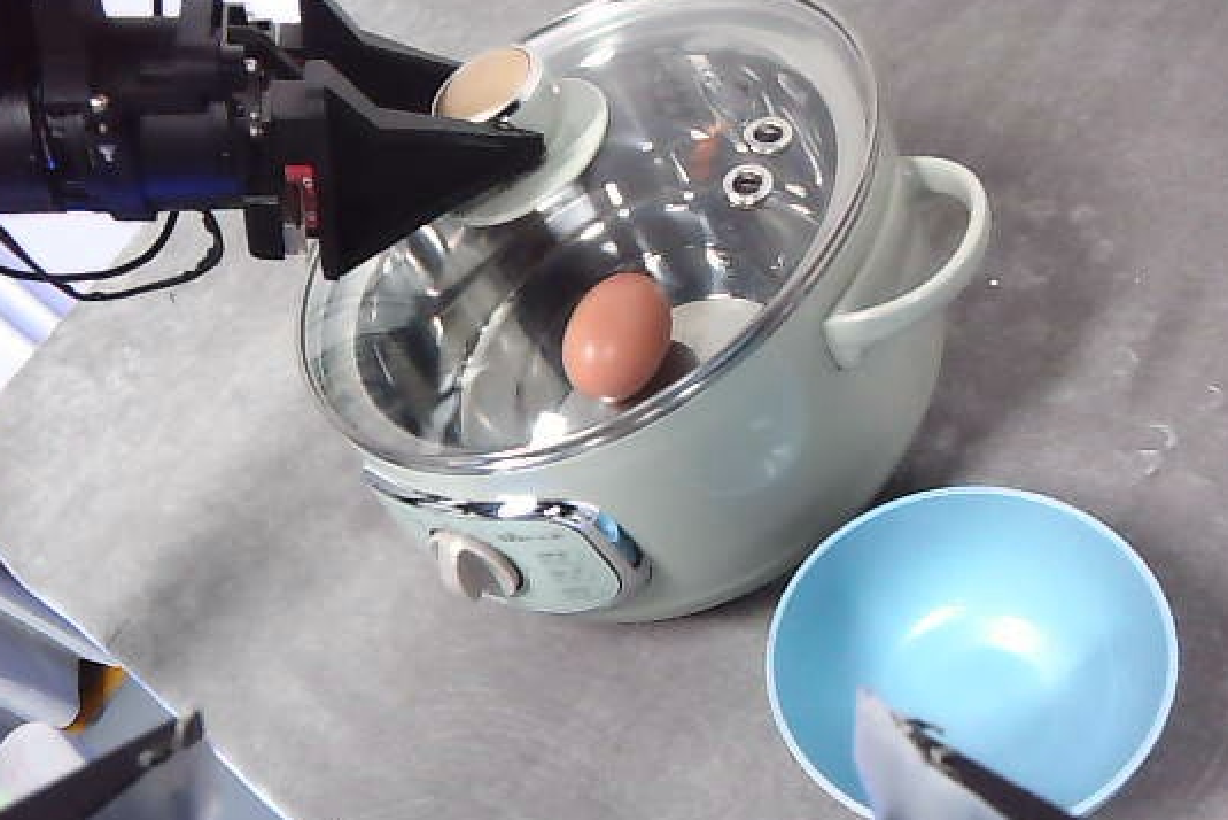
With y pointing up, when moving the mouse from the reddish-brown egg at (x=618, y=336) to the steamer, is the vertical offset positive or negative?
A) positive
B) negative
B)
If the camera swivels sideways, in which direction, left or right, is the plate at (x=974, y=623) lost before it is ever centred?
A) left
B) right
A)
